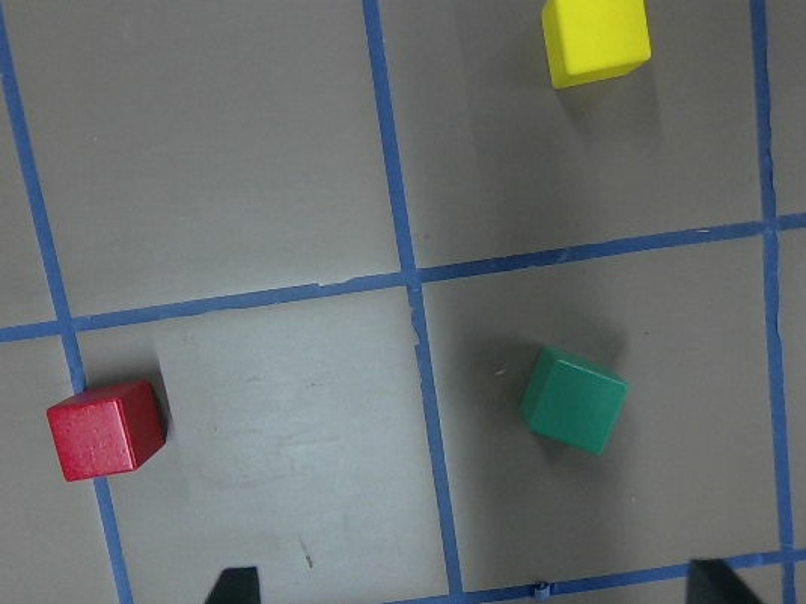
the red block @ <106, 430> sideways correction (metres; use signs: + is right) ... -0.208
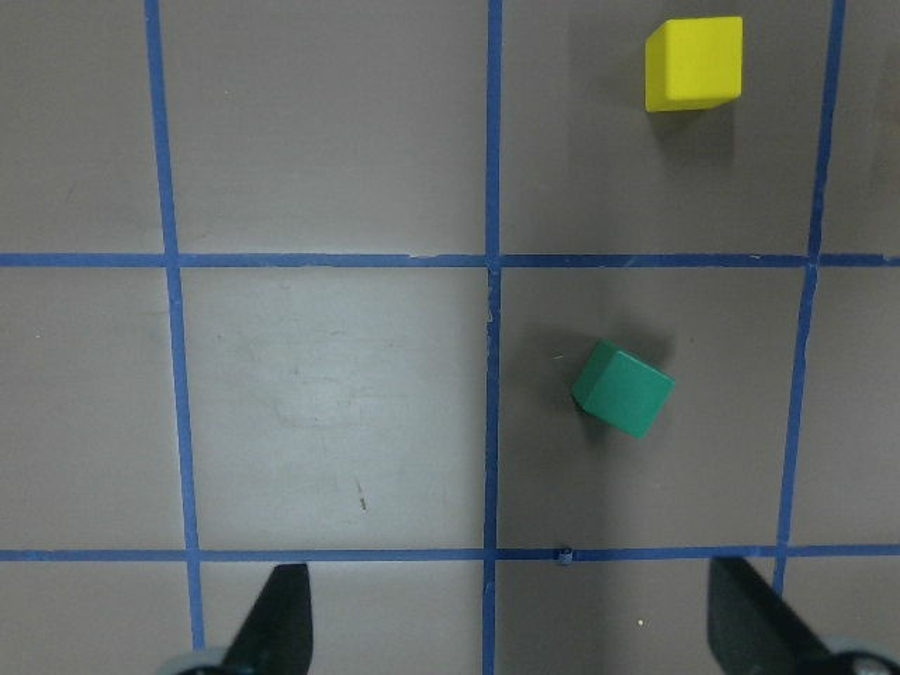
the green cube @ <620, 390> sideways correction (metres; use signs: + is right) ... +0.101
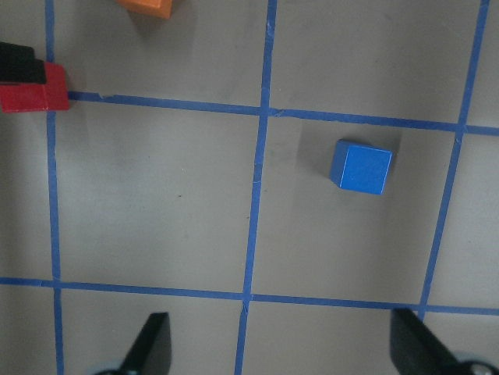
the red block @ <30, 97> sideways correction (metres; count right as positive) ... -0.236
